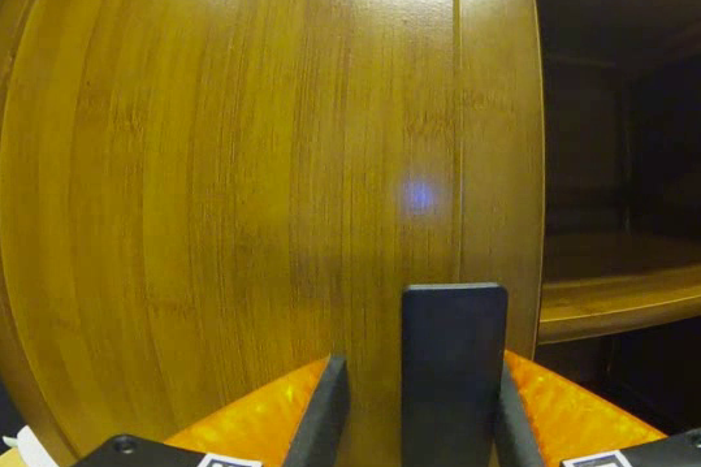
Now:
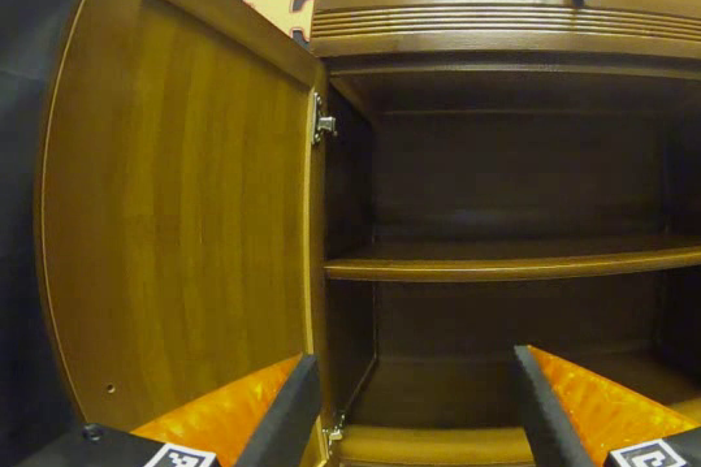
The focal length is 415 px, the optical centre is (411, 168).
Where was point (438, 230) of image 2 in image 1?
hidden
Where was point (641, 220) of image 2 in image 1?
[591, 212]
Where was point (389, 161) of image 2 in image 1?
hidden
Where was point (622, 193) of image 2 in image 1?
[565, 173]
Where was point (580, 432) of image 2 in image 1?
on the gripper
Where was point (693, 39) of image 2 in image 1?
out of view
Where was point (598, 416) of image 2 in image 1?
on the gripper
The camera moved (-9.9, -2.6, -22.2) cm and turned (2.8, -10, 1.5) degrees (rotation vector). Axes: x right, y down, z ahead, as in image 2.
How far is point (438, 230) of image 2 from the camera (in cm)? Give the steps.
Match in image 1: hidden, so can't triangulate
Depth by eye ≈ 73.9 cm
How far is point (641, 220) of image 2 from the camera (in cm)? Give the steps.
Match in image 1: (591, 212)
Lens distortion: too large to triangulate
Depth by eye ≈ 68.5 cm
